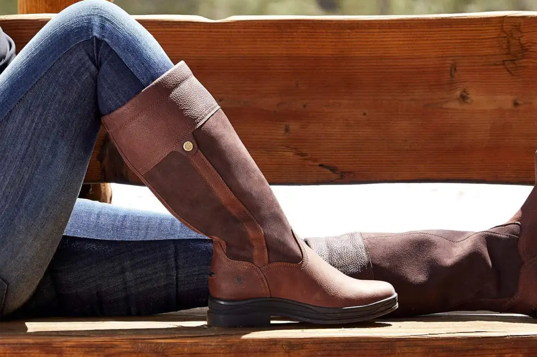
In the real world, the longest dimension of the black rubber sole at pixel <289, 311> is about 0.3 metres.
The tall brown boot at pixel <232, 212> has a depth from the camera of 1.7 metres.
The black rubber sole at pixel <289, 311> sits 1.7 metres from the camera.
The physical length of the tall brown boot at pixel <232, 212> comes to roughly 0.4 metres.
